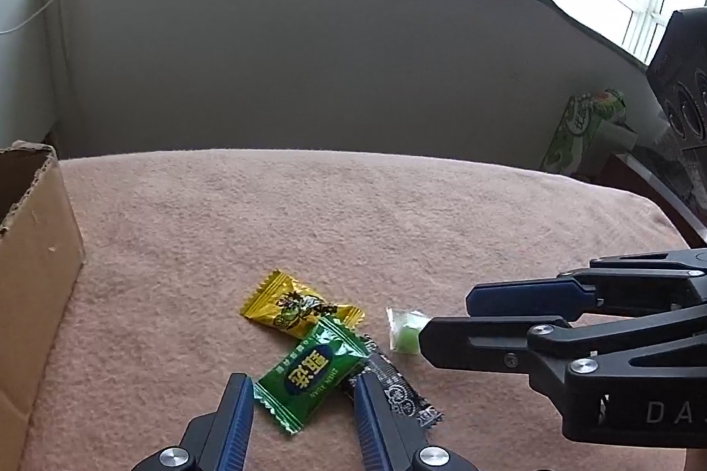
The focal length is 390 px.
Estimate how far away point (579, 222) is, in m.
0.264
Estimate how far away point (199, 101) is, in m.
0.615
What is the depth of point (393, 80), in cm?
63.7
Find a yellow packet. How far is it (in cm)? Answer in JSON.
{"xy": [281, 302], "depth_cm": 16.9}
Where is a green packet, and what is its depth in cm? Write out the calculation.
Location: (292, 390)
Edges: (271, 413), (352, 331)
Size in the image = √((352 - 271)² + (413 - 331)²) = 115 px
Actual size ≈ 4.6 cm
Depth = focal length · actual size / size in the image = 390 · 4.6 / 115 = 15.6 cm
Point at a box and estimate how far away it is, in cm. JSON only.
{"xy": [4, 387], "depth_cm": 10.0}
